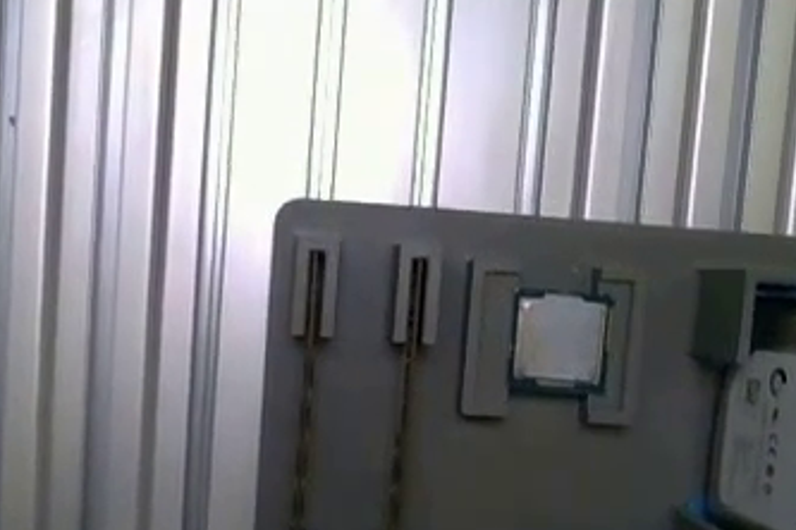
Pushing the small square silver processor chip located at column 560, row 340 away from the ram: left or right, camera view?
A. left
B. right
B

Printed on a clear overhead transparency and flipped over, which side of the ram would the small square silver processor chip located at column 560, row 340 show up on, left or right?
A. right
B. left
B

